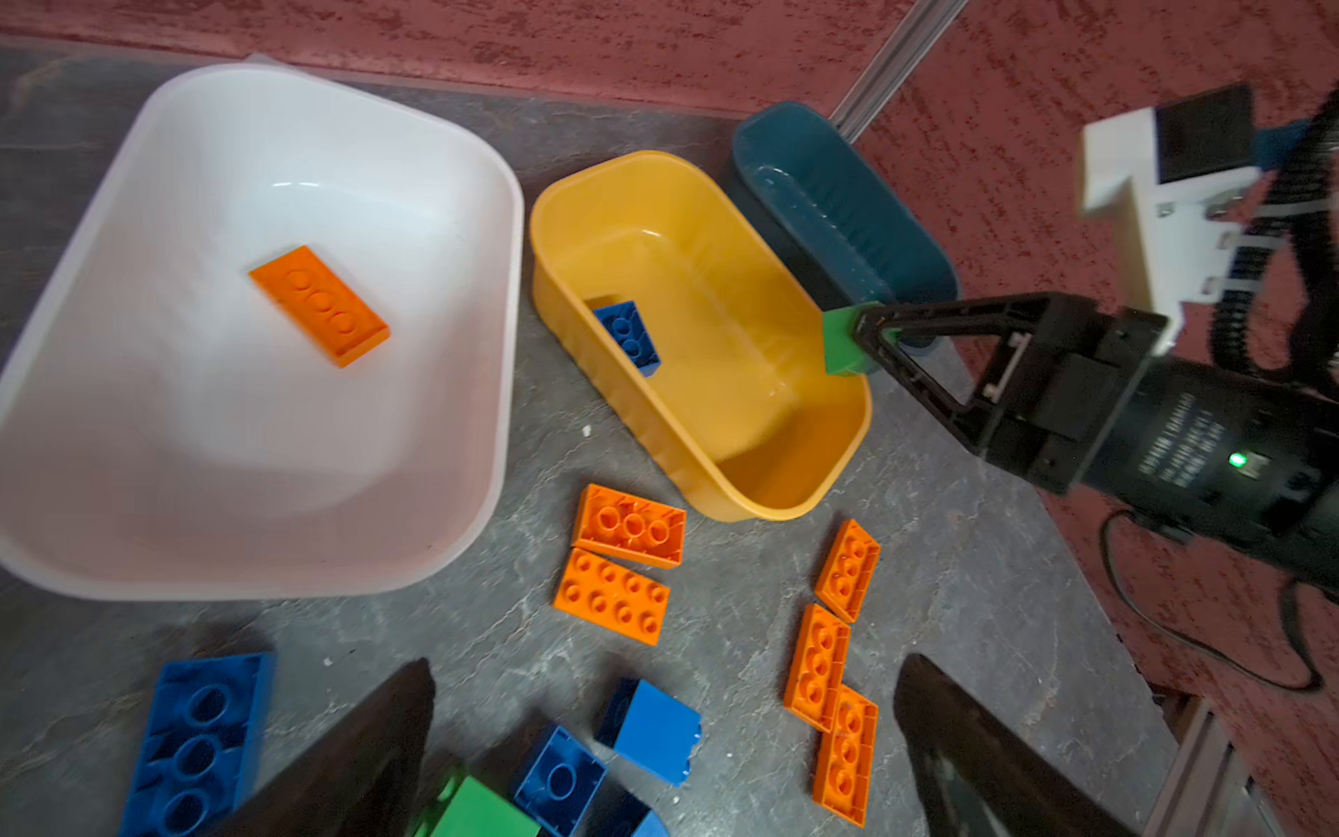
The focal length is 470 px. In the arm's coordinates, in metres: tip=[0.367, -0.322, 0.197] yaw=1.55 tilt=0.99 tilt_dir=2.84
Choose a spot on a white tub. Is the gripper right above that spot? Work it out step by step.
White tub: pixel (182, 434)
Spot straight below the gripper: (519, 678)
Gap right in the picture: about -0.169 m
Gap up in the picture: about 0.097 m
Picture right, in the arm's axes = (cos(yaw), sin(yaw)) = (cos(1.55), sin(1.55)) = (0.021, 1.000)
Picture up, in the arm's axes = (-sin(yaw), cos(yaw)) = (-1.000, 0.021)
Move = gap right * picture right + gap up * picture up = -0.169 * (0.021, 1.000) + 0.097 * (-1.000, 0.021) = (-0.101, -0.167) m
Target = tip + move = (0.367, -0.322) + (-0.101, -0.167) = (0.266, -0.489) m
Length of the move = sqrt((-0.101)^2 + (-0.167)^2) = 0.195 m
Lined up (within 0.02 m)? 0.195 >= 0.02, so no
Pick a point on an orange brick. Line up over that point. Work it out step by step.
Orange brick: pixel (319, 304)
Spot straight below the gripper: (519, 678)
Gap right in the picture: about -0.133 m
Gap up in the picture: about 0.170 m
Picture right, in the arm's axes = (cos(yaw), sin(yaw)) = (cos(1.55), sin(1.55)) = (0.021, 1.000)
Picture up, in the arm's axes = (-sin(yaw), cos(yaw)) = (-1.000, 0.021)
Move = gap right * picture right + gap up * picture up = -0.133 * (0.021, 1.000) + 0.170 * (-1.000, 0.021) = (-0.173, -0.129) m
Target = tip + move = (0.367, -0.322) + (-0.173, -0.129) = (0.194, -0.451) m
Length of the move = sqrt((-0.173)^2 + (-0.129)^2) = 0.216 m
Already lined up (within 0.02 m)? 0.216 >= 0.02, so no
